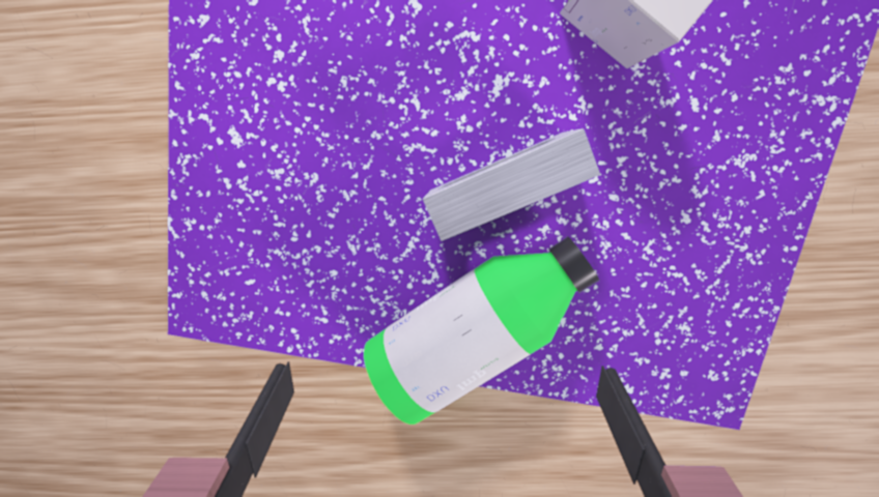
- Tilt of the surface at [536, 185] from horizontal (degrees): 0 degrees
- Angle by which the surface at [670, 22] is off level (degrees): 1 degree
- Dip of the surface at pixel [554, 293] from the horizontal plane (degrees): 31 degrees
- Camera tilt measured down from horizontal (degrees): 77 degrees
